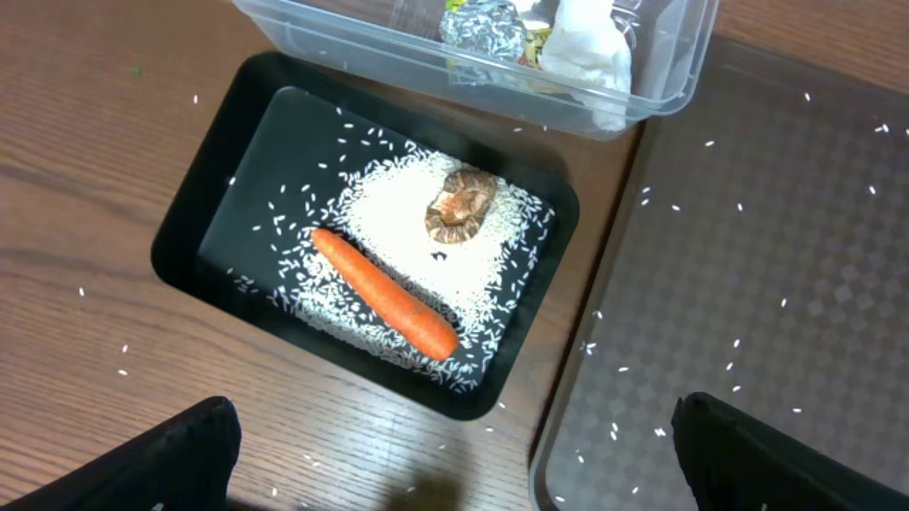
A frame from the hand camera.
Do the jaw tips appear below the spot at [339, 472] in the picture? no
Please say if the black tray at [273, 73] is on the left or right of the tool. left
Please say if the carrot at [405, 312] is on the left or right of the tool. left
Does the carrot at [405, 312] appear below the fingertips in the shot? no
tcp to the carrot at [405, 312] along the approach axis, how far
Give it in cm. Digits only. 21.4
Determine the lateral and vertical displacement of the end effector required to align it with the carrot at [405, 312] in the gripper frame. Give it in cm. left by 3.8, down by 11.4
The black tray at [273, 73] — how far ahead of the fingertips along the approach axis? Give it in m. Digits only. 0.319
